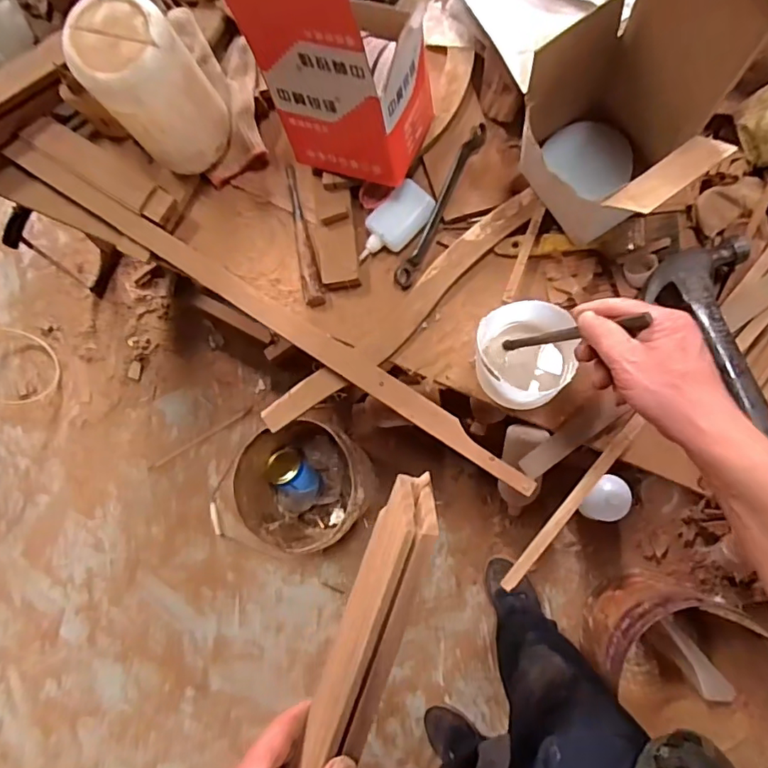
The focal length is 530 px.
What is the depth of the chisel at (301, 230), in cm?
59.7
